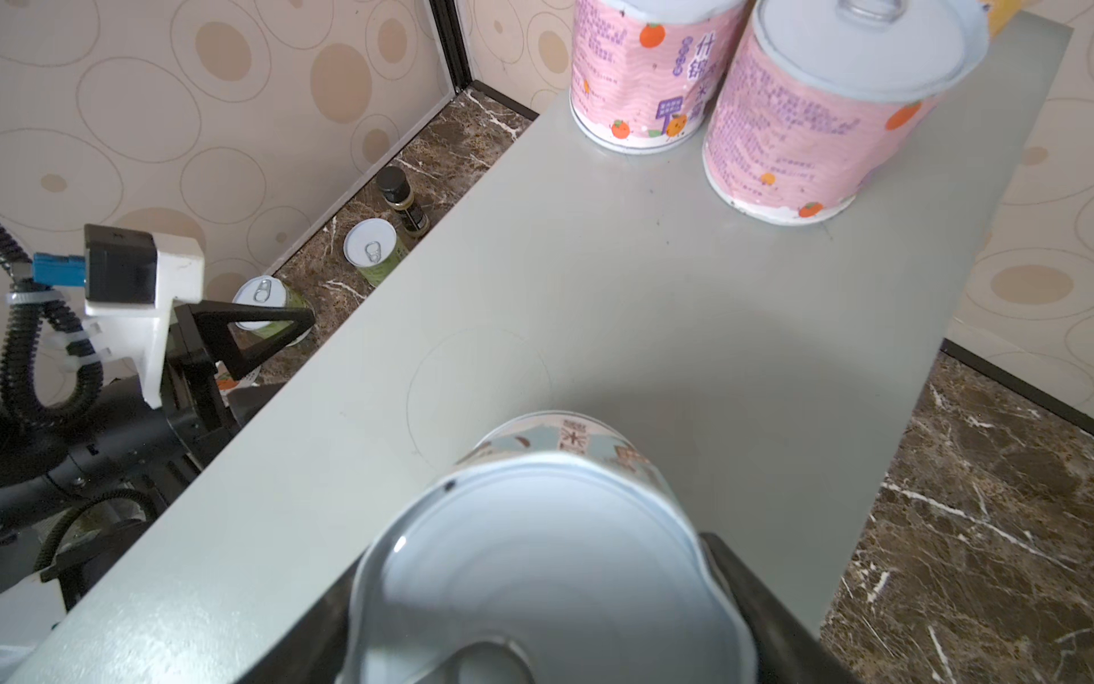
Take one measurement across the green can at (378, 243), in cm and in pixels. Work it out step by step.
Physical size ~ 7.2 cm
Opposite edges: (356, 266), (394, 228)
Apparent size = sqrt((394 - 356)**2 + (266 - 228)**2) = 54 px
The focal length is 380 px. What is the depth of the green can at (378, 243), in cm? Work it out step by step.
Depth = focal length * physical size / apparent size = 380 * 7.2 / 54 = 50.7 cm
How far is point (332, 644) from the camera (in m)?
0.07
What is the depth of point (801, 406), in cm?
15.1
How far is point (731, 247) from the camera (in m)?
0.18
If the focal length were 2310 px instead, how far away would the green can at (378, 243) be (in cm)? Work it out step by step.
Depth = focal length * physical size / apparent size = 2310 * 7.2 / 54 = 308.0 cm
